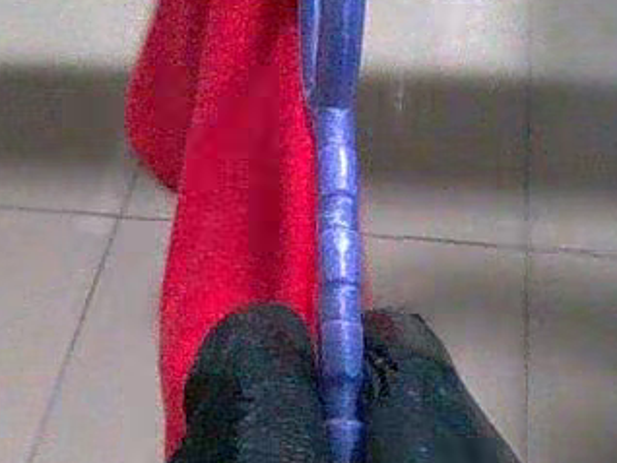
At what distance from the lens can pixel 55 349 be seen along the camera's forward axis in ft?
3.096

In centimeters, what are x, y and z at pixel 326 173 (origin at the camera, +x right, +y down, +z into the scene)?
(0.2, -0.6, 9.0)

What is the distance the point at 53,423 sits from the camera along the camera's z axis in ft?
2.911

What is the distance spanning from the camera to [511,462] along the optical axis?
0.232ft

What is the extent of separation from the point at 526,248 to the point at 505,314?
101 mm

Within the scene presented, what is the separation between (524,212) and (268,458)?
1.019 meters

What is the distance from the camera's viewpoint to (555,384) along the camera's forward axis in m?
0.894

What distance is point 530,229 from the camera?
102.4cm

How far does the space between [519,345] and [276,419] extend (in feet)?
2.947

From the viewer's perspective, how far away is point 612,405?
88.2cm

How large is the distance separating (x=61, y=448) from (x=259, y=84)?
32.16 inches

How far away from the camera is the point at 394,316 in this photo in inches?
3.42

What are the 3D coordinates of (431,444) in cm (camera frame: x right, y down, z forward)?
(1.0, 1.7, 6.3)

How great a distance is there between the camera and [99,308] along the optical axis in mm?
973

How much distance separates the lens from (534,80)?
1179 millimetres

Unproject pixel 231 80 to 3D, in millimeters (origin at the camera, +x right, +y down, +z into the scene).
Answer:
(-15, -29, 153)

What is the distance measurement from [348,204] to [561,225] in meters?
0.989
